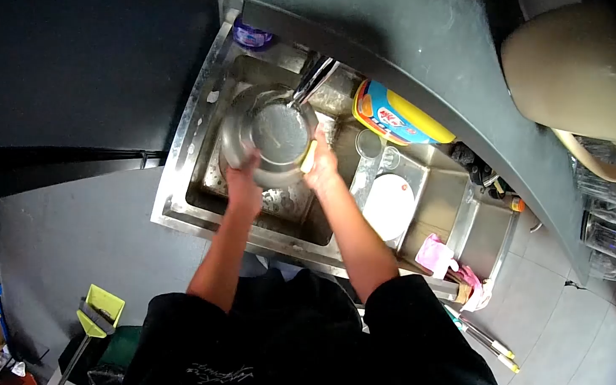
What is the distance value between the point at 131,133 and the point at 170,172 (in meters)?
0.146

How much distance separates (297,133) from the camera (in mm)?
526

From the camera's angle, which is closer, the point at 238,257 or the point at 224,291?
the point at 224,291

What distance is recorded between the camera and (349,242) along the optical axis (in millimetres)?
469

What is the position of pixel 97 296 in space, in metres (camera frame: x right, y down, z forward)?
(-1.252, 0.628, 1.090)

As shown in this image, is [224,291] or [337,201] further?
[337,201]

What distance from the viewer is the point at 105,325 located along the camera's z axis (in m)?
1.045

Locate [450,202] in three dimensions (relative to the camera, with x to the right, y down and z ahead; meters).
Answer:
(0.562, 0.029, 0.910)

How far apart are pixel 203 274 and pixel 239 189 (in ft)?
0.554

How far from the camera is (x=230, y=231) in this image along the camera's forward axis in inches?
17.65

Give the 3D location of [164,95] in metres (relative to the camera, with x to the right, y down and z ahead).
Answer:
(-0.313, -0.226, 0.492)

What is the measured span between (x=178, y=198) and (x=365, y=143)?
1.670ft

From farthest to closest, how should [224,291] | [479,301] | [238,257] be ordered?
[479,301] > [238,257] > [224,291]

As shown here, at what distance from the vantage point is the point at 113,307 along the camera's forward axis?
3.671ft

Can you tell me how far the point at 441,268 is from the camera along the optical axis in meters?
0.858

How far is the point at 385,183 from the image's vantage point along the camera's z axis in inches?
40.06

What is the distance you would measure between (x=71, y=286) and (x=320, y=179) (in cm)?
158.7

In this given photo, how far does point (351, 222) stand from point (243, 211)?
20.1cm

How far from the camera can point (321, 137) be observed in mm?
566

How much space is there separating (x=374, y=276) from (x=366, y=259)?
0.034m

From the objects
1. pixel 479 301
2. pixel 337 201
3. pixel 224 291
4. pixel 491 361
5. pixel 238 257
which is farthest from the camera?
pixel 479 301

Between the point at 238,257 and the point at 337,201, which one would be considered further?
the point at 337,201

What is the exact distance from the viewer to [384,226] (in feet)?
3.430
